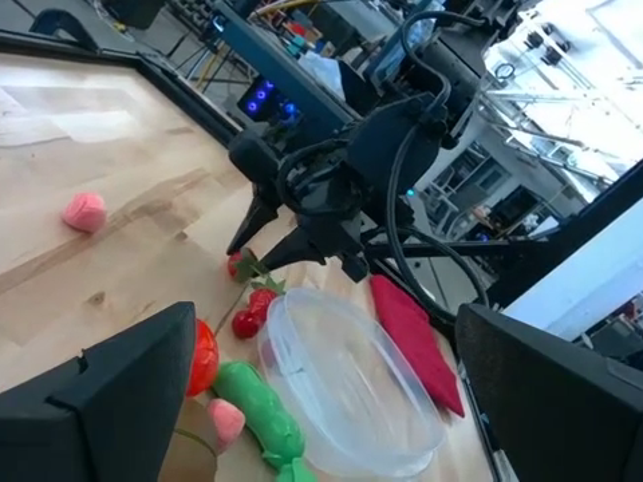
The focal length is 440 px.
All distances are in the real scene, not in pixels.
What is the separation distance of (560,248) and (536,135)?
468.2 cm

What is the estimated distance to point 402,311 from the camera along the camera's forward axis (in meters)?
0.74

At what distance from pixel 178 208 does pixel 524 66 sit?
5347 millimetres

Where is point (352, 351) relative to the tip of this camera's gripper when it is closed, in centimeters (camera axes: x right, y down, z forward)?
(3.4, 10.9, 39.8)

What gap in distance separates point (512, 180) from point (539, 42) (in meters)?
1.54

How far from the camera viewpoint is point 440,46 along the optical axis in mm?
391

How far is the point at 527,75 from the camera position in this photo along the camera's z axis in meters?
4.92

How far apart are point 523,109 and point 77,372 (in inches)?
220.27

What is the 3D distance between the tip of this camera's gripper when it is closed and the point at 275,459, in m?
0.24

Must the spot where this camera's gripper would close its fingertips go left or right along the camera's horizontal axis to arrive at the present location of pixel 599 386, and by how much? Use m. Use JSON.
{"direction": "right", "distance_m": 0.040}

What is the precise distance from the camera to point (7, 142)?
376 mm

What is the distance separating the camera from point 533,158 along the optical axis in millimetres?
4840

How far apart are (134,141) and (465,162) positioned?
15.244 ft

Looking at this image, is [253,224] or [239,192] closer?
[253,224]

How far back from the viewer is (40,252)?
313 mm

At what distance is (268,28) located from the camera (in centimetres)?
129.5

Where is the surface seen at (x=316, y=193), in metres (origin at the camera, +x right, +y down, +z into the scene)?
(-0.005, -0.044, 0.400)

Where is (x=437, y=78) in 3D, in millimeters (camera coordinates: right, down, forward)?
(97, -137, 375)

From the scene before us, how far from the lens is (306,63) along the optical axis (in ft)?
4.33

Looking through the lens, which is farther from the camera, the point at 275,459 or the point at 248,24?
the point at 248,24

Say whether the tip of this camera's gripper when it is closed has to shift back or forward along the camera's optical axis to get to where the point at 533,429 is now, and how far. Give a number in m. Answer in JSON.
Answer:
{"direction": "back", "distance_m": 0.028}

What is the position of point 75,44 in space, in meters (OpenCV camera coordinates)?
(-0.361, -0.288, 0.609)

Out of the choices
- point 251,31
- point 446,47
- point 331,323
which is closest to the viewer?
point 446,47

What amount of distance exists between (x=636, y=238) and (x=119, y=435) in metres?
4.12

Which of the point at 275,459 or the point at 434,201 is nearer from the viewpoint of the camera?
the point at 275,459

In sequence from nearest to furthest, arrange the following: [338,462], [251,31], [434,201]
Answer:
[338,462] < [251,31] < [434,201]

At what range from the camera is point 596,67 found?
464.1cm
